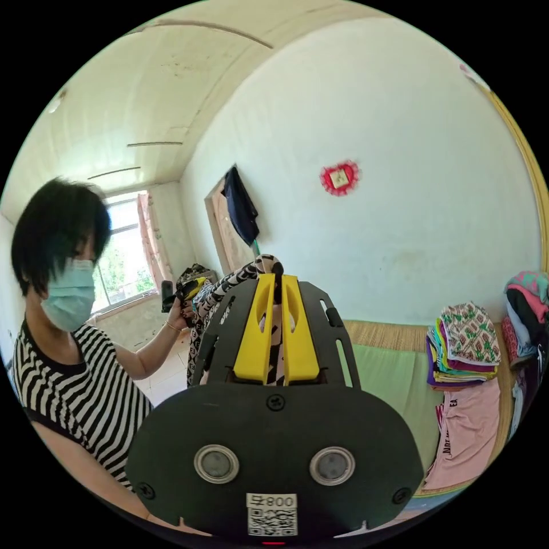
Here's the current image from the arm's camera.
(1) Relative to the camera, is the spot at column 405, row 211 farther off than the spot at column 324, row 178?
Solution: No
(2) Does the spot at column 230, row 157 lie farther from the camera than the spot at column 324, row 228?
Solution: Yes
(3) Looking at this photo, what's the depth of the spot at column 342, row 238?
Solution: 126 cm
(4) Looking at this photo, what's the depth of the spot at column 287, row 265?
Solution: 178 cm
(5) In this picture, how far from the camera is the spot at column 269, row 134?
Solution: 134 cm
